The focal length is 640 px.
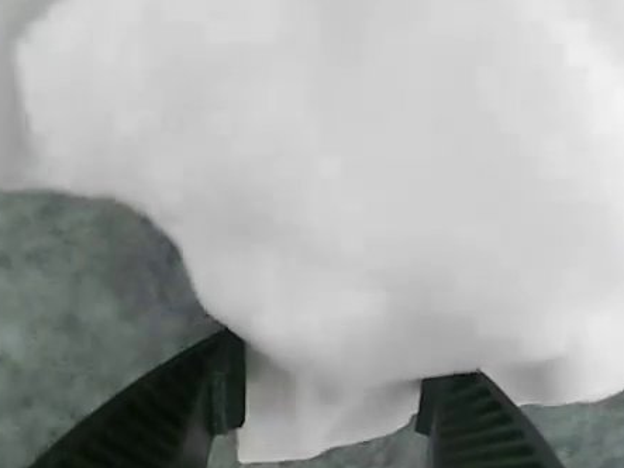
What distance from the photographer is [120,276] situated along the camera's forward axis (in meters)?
0.13

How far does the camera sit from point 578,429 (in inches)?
5.98

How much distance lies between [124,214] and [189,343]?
1.21 inches

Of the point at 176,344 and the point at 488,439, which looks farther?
the point at 176,344

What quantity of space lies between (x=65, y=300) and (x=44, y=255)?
1.0 cm

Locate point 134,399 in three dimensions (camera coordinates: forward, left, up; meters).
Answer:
(0.104, 0.029, -0.027)

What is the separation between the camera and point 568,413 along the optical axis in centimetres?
15.0

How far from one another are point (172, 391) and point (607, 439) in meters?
0.10

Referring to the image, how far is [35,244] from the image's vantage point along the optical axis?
0.402 ft

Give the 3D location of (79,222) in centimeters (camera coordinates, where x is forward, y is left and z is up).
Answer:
(12.2, 4.5, 0.2)

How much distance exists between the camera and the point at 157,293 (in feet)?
0.42

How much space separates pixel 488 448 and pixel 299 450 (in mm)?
45

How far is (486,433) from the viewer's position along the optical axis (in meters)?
0.10

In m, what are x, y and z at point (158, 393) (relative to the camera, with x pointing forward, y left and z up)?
(0.107, 0.026, -0.027)

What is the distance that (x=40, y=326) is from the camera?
12.9 cm

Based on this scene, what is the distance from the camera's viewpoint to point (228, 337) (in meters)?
0.12

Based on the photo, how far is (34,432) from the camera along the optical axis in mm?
138
